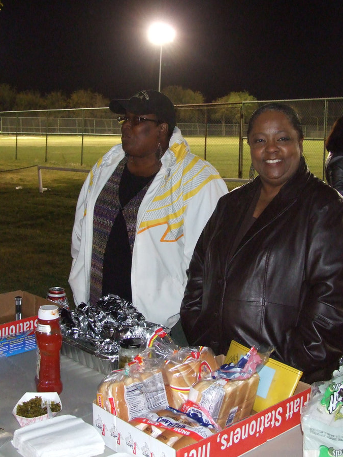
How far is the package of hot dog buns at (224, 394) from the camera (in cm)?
162.9
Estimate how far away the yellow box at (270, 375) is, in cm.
178.7
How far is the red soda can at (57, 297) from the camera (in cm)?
235.5
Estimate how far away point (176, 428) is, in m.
1.505
